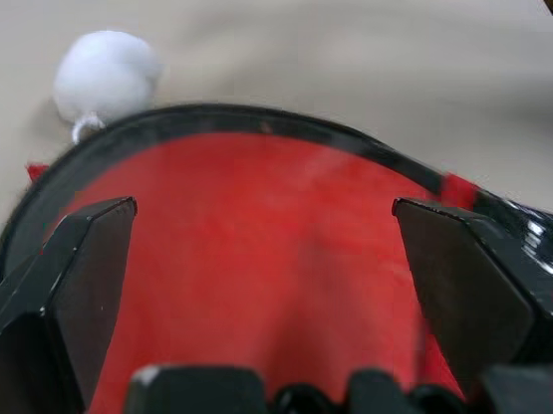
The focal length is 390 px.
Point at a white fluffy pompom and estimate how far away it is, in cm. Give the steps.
Position in the image: (109, 73)
Endpoints: (54, 101), (154, 52)
Size in pixels = √((154 − 54)² + (101 − 52)²) = 111 px
Real size ≈ 6.5 cm
Depth = focal length × real size / size in pixels = 390 × 6.5 / 111 = 22.8 cm
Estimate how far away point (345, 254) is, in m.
0.155
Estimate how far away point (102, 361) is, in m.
0.074
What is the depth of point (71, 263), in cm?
6.5
